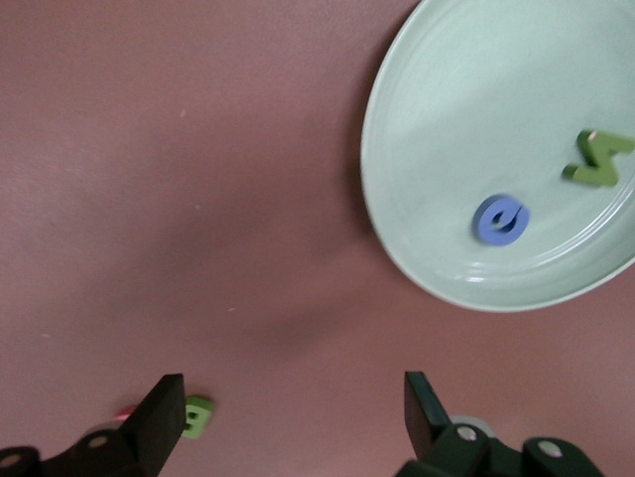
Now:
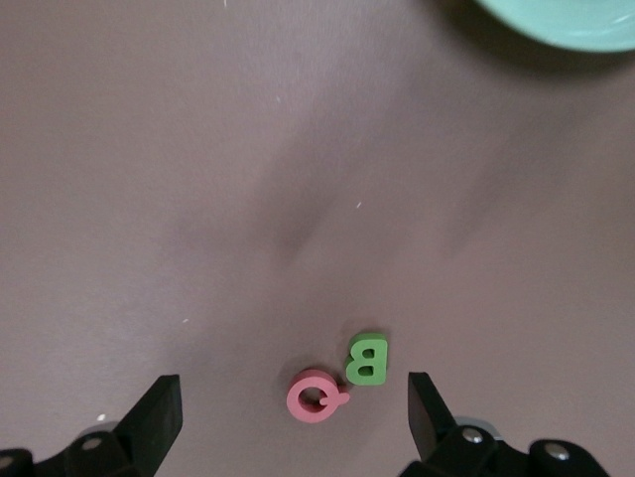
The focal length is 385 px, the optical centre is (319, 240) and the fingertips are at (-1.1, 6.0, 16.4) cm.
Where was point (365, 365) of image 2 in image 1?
[187, 422]
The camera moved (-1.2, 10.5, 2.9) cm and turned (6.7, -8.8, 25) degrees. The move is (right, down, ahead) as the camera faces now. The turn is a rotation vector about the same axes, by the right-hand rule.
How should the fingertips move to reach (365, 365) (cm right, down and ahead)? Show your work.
In image 1: (187, 422)
Lens distortion: small
Without the rotation = (187, 422) rotated by (-6.7, 8.8, -25) degrees = (343, 503)
Parallax in y = 503 − 365 = 138 px
Pixels from centre = 503 − 240 = 263 px
Depth = (focal length × move down − pixels from centre × move ahead) / parallax = (385 × 10.5 − 263 × 2.9) / 138 = (4042.5 − 762.7) / 138 = 3279.8 / 138 = 23.8 cm
Right of the camera = (x − centre x) × depth / focal length = (365 − 319) × 23.8 / 385 = 2.8 cm
Down from the camera = (y − centre y) × depth / focal length = (365 − 240) × 23.8 / 385 = 7.7 cm
From the fingertips = (right, down, depth) − fingertips = (2.8, 7.7, 23.8) − (-1.1, 6.0, 16.4) = (3.9, 1.7, 7.4) cm
Would the fingertips close on that exact spot? no
